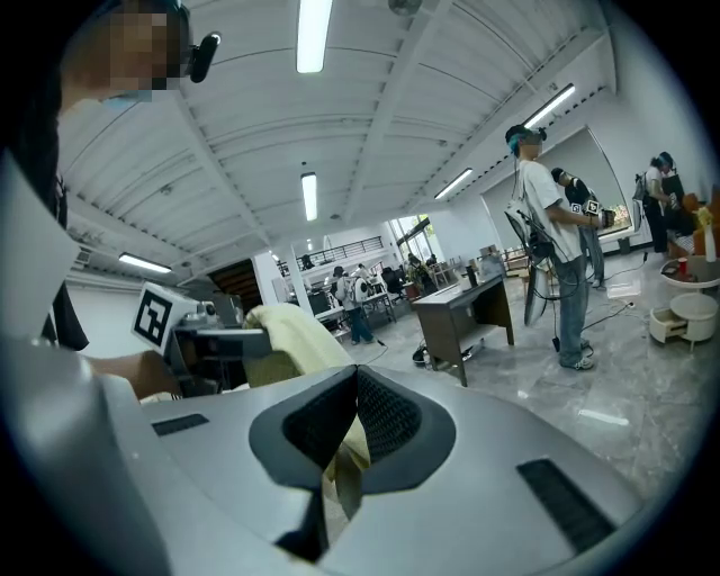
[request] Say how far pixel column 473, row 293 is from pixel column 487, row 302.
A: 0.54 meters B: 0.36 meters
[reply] A
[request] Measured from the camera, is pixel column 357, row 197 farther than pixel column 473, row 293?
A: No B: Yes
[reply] B
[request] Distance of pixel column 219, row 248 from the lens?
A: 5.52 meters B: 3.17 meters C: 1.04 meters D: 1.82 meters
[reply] B
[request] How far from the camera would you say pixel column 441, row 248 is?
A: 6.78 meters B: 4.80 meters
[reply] B
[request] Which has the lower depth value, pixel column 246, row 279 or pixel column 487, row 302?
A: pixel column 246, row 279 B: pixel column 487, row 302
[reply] B
